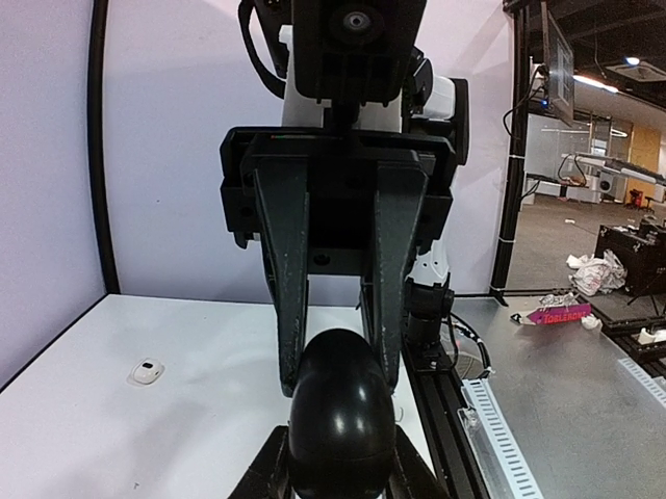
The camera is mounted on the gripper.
> What's the distance to the point at (187, 74) from the camera position in centimetres? Spell it out.
seventy-one centimetres
> Please tell me the depth of the point at (462, 128) as seen from the camera. I need it in centimetres. Spell it out.
forty-four centimetres
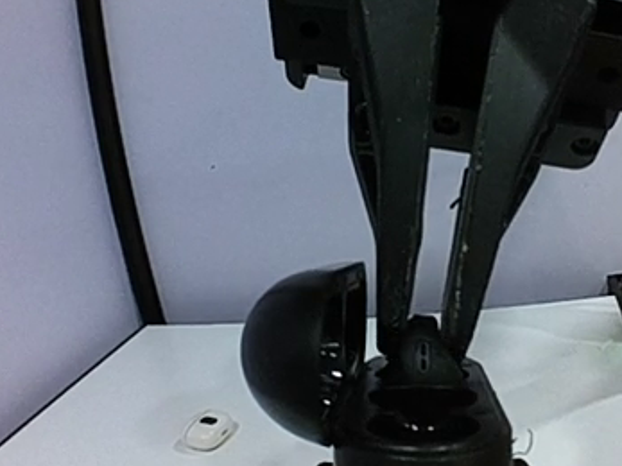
> What's the distance to the point at (180, 461) from the camera position in centimetres? Spell it out.
fifty-eight centimetres
> Please tell me the depth of the point at (608, 327) as seen from the camera. I need it in centimetres. Spell it out.
sixty-six centimetres
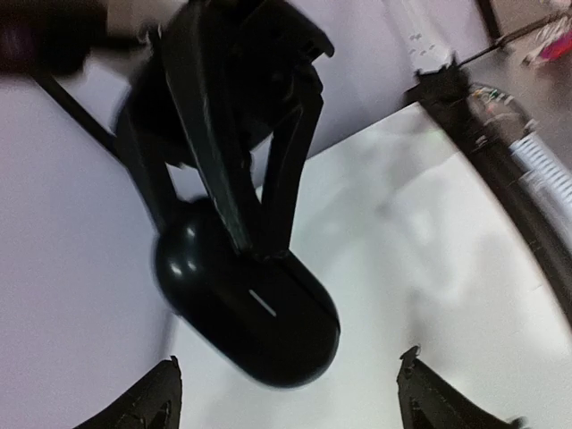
> What's the distance to the point at (87, 155) from the camera position in centimetres? Spell it out.
sixty-nine centimetres
> Please tell me the depth of the point at (85, 260) as seen from the camera. I need it in centimetres. Spell it out.
fifty-eight centimetres
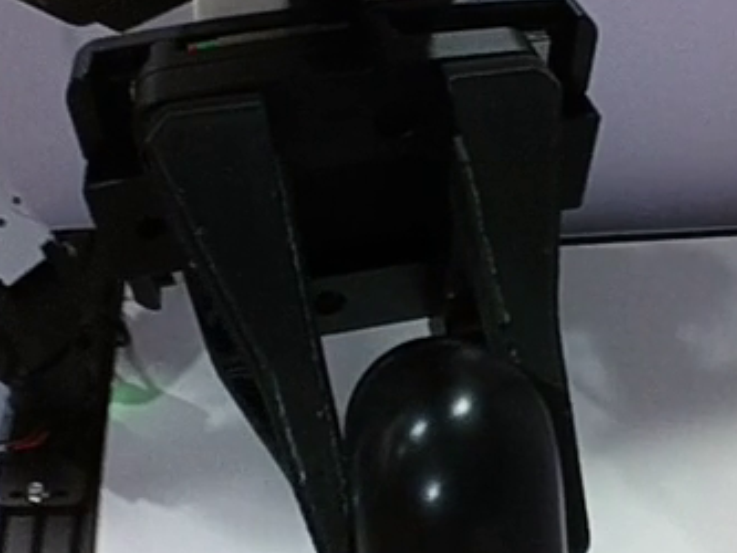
> What's the distance to the point at (324, 54) from the camera position in centimetres? Spell it out.
thirteen centimetres
> Please tell me the depth of the point at (164, 489) as seen from the camera. I need it in centimetres. Spell it out.
fifty-two centimetres
